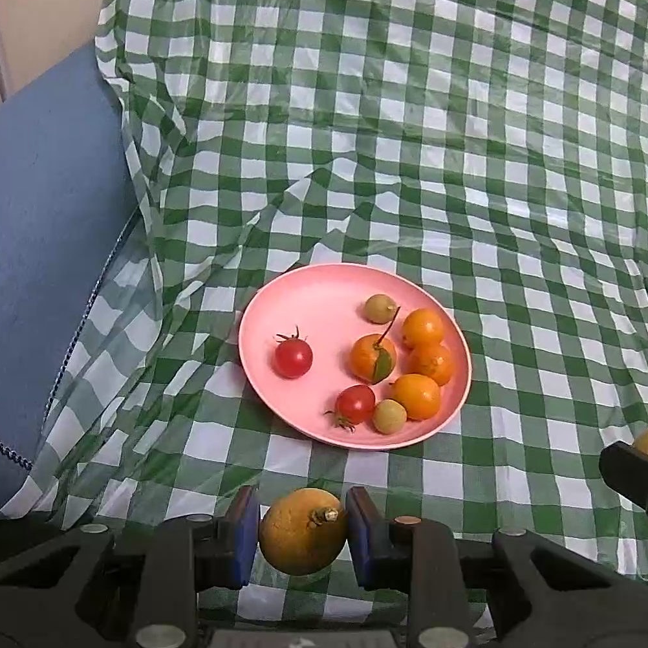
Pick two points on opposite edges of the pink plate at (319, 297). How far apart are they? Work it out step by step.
True span ≈ 19.7 cm
Opposite edges: (241, 322), (468, 391)
Span in the image = √((468 - 241)² + (391 - 322)²) = 237 px
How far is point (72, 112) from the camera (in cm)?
36.8
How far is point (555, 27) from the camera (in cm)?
49.7
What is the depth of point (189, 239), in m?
0.47
